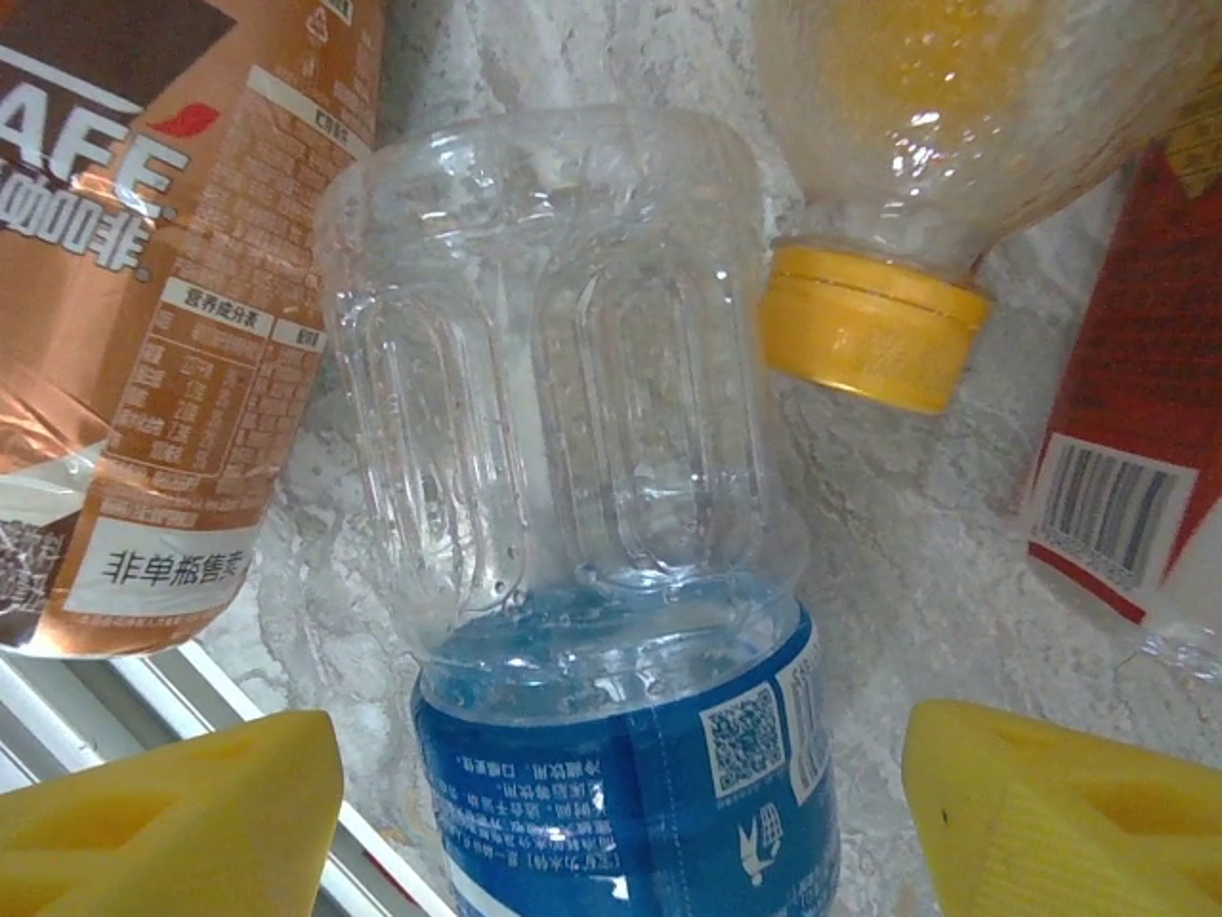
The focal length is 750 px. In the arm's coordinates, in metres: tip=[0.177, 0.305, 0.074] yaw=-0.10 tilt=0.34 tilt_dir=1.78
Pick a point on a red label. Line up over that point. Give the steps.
Red label: at (1129, 438)
Spot straight below the gripper: (622, 741)
Error right in the image ~ 0.070 m
Error up in the image ~ 0.035 m
Image right, in the arm's axes = (cos(yaw), sin(yaw)) = (cos(-0.10), sin(-0.10)) = (0.995, -0.100)
Image up, in the arm's axes = (-sin(yaw), cos(yaw)) = (0.100, 0.995)
Move = error right * image right + error up * image up = 0.070 * (0.995, -0.100) + 0.035 * (0.100, 0.995) = (0.073, 0.028) m
New position = tip + move = (0.177, 0.305) + (0.073, 0.028) = (0.250, 0.333) m
Distance to move = sqrt(0.073**2 + 0.028**2) = 0.078 m
Lined up already (within 0.02 m)? 0.078 >= 0.02, so no
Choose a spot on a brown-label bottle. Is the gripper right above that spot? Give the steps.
Brown-label bottle: at (151, 289)
Spot straight below the gripper: (622, 741)
Error right in the image ~ -0.060 m
Error up in the image ~ 0.057 m
Image right, in the arm's axes = (cos(yaw), sin(yaw)) = (cos(-0.10), sin(-0.10)) = (0.995, -0.100)
Image up, in the arm's axes = (-sin(yaw), cos(yaw)) = (0.100, 0.995)
Move = error right * image right + error up * image up = -0.060 * (0.995, -0.100) + 0.057 * (0.100, 0.995) = (-0.054, 0.063) m
New position = tip + move = (0.177, 0.305) + (-0.054, 0.063) = (0.123, 0.368) m
Distance to move = sqrt((-0.054)**2 + 0.063**2) = 0.083 m
Lined up (within 0.02 m)? 0.083 >= 0.02, so no
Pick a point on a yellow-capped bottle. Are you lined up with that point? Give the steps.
Yellow-capped bottle: at (881, 327)
Spot straight below the gripper: (622, 741)
Error right in the image ~ 0.034 m
Error up in the image ~ 0.052 m
Image right, in the arm's axes = (cos(yaw), sin(yaw)) = (cos(-0.10), sin(-0.10)) = (0.995, -0.100)
Image up, in the arm's axes = (-sin(yaw), cos(yaw)) = (0.100, 0.995)
Move = error right * image right + error up * image up = 0.034 * (0.995, -0.100) + 0.052 * (0.100, 0.995) = (0.039, 0.048) m
New position = tip + move = (0.177, 0.305) + (0.039, 0.048) = (0.216, 0.353) m
Distance to move = sqrt(0.039**2 + 0.048**2) = 0.062 m
Lined up (within 0.02 m)? 0.062 >= 0.02, so no
